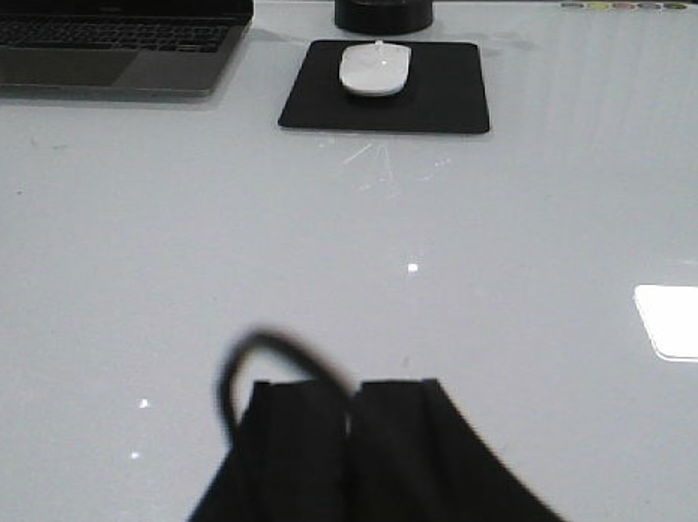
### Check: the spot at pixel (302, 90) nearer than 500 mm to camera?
no

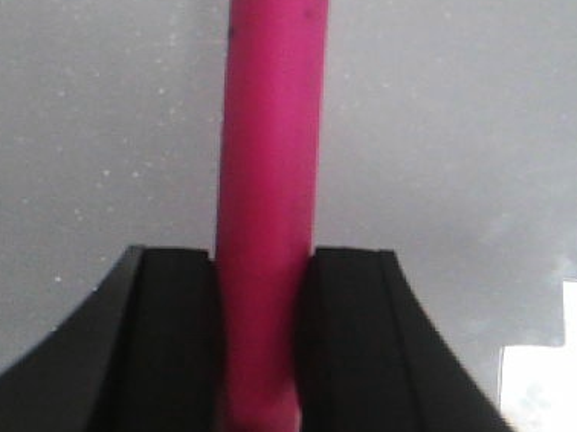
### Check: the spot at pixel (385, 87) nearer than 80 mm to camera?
no

